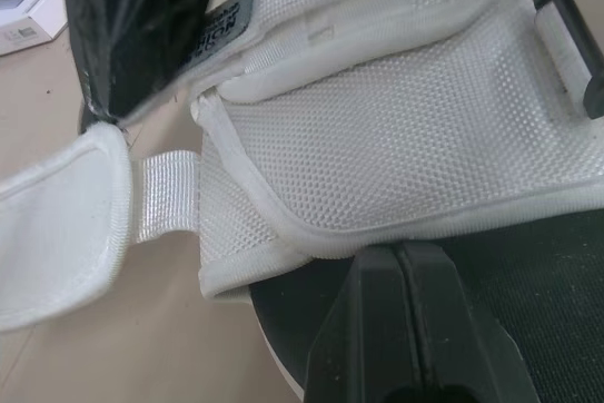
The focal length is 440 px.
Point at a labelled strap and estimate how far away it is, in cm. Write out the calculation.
Position in the image: (167, 179)
Edge pixels: (165, 233), (166, 153)
Apparent span = √((166 - 165)² + (233 - 153)²) = 80 px
Real span ≈ 2.6 cm
Depth = focal length · real span / apparent span = 440 · 2.6 / 80 = 14.3 cm
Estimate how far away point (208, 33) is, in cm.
12.9
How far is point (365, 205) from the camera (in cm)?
9.3
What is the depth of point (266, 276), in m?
0.109
